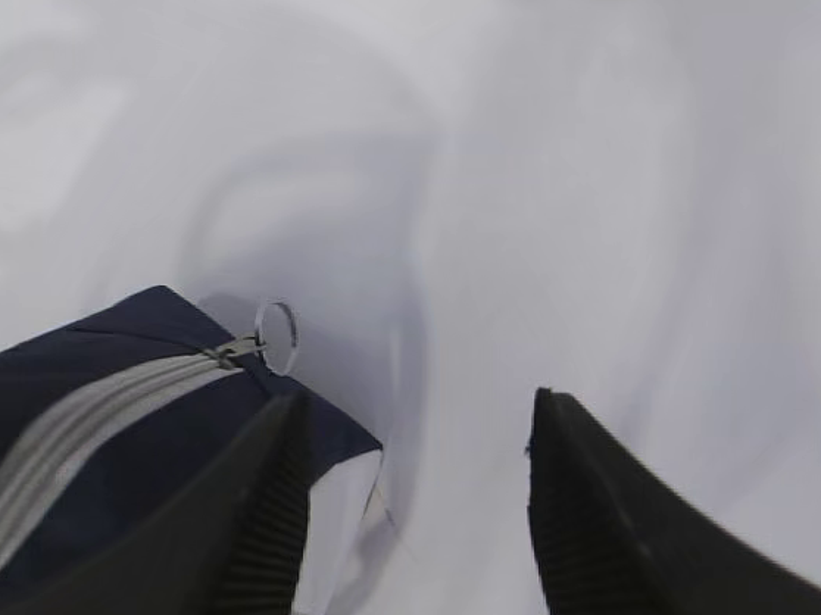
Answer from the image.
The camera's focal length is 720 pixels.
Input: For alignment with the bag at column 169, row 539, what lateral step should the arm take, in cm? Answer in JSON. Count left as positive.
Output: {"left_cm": 2.7}
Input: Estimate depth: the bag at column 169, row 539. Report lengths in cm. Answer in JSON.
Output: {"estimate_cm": 7.7}
